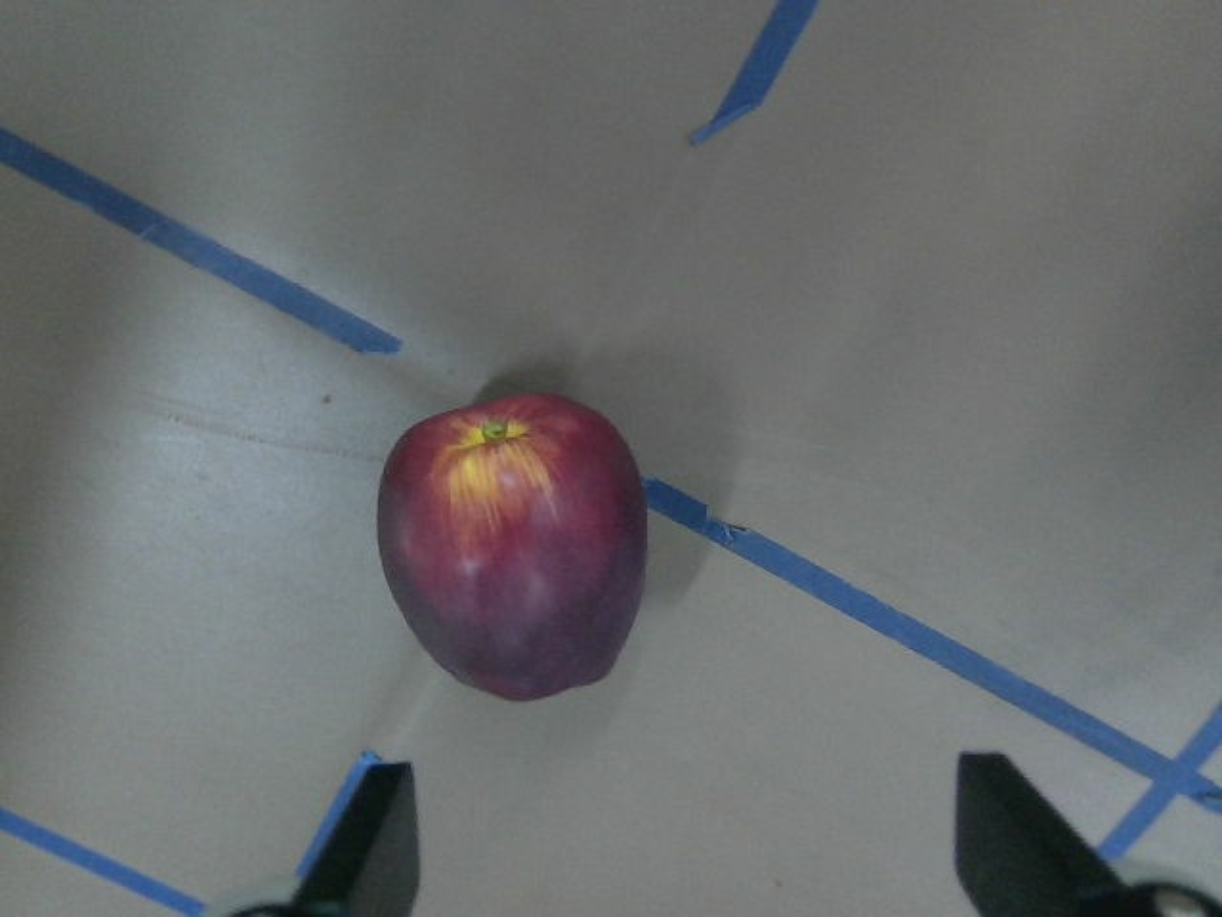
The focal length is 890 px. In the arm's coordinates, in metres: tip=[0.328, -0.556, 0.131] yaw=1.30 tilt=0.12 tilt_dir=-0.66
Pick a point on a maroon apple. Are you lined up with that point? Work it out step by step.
Maroon apple: at (510, 497)
Spot straight below the gripper: (670, 543)
Offset right in the image: about -0.040 m
Offset up in the image: about 0.036 m
Image right, in the arm's axes = (cos(yaw), sin(yaw)) = (cos(1.30), sin(1.30)) = (0.267, 0.964)
Image up, in the arm's axes = (-sin(yaw), cos(yaw)) = (-0.964, 0.267)
Move = offset right * image right + offset up * image up = -0.040 * (0.267, 0.964) + 0.036 * (-0.964, 0.267) = (-0.045, -0.029) m
Goal = tip + move = (0.328, -0.556) + (-0.045, -0.029) = (0.283, -0.585) m
Distance to move = sqrt((-0.045)^2 + (-0.029)^2) = 0.054 m
Lined up (within 0.02 m)? 0.054 >= 0.02, so no
